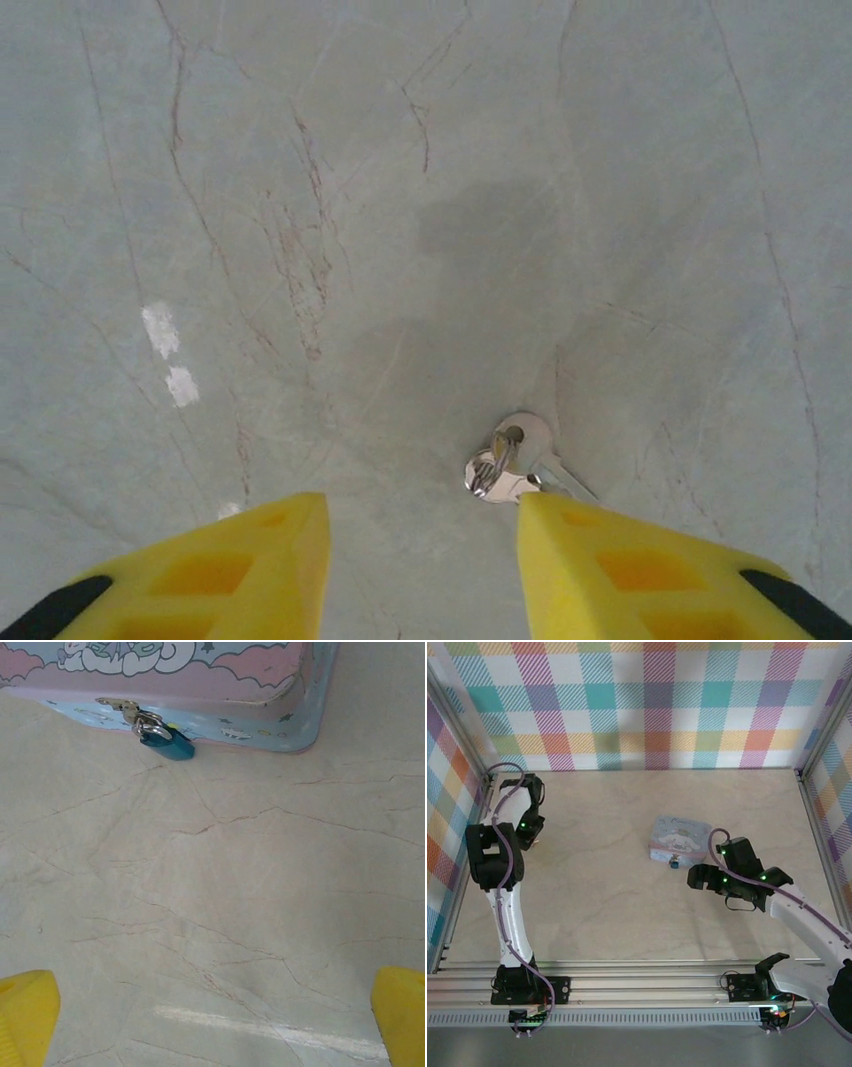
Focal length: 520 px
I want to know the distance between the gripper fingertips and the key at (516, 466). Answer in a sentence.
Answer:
The key at (516, 466) is located 37 millimeters from the end effector's fingertips.
